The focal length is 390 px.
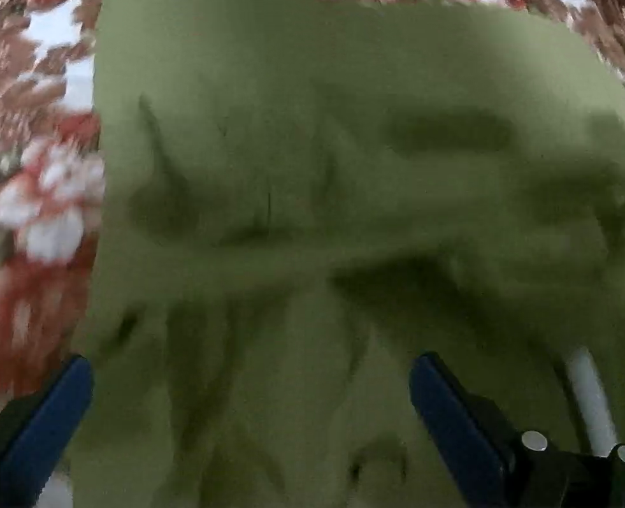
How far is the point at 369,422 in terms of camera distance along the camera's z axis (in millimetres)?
185

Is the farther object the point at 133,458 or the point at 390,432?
the point at 390,432

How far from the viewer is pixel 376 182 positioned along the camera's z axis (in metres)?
0.200

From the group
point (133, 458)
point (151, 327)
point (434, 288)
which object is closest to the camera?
point (133, 458)

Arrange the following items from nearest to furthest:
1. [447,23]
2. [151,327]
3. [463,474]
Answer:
1. [463,474]
2. [151,327]
3. [447,23]

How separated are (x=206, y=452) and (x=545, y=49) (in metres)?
0.437

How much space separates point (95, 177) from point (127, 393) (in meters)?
0.180

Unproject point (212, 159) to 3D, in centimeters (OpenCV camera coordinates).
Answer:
(-5.4, -5.2, 20.6)

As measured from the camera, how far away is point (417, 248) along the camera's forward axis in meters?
0.189

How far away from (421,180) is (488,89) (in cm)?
14.5

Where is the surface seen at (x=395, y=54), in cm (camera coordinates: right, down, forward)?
(6.9, -15.2, 27.0)

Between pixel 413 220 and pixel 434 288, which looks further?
pixel 434 288

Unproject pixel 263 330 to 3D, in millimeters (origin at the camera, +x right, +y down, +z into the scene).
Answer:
(-25, 41, 204)

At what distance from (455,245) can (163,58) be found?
212mm

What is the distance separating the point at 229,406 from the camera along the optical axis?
18.1 centimetres

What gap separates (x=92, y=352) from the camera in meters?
0.167

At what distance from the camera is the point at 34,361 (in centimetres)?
19.6

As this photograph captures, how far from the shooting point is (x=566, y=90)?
0.941ft

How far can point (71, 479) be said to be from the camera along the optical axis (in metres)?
0.142

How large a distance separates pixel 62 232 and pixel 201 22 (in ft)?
0.596

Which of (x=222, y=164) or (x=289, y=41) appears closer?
(x=222, y=164)

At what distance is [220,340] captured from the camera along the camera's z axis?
19.8 centimetres

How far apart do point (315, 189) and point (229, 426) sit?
0.128 m
